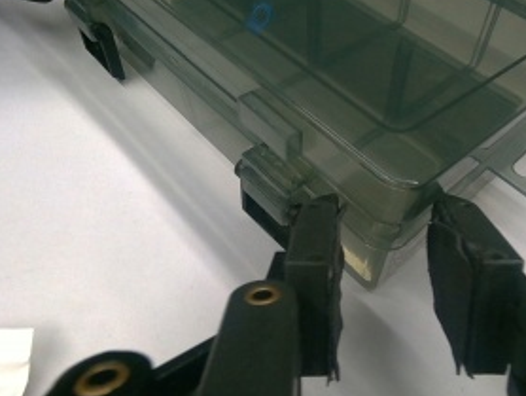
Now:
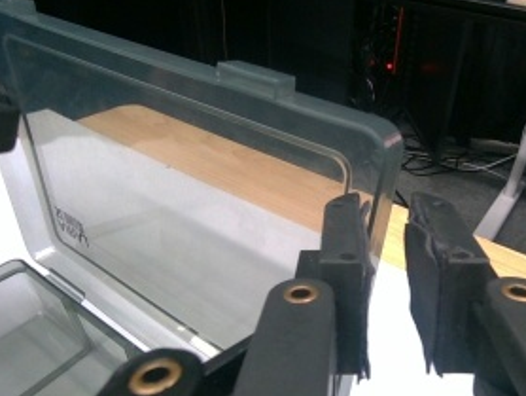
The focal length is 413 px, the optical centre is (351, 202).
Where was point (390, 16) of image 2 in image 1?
out of view
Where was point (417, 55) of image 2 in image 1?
out of view
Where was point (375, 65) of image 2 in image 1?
out of view
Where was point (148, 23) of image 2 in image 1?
out of view
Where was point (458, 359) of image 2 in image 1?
on the gripper
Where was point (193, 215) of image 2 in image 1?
out of view
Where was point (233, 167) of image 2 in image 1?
out of view
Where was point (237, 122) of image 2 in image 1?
out of view
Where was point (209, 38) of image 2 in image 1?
out of view
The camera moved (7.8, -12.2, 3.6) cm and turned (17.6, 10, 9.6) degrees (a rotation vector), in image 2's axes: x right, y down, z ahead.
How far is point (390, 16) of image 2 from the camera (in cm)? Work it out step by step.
Match in image 1: out of view, so can't triangulate
Depth ≈ 176.2 cm
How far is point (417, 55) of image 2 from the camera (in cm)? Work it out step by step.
Match in image 1: out of view, so can't triangulate
Depth ≈ 172.0 cm
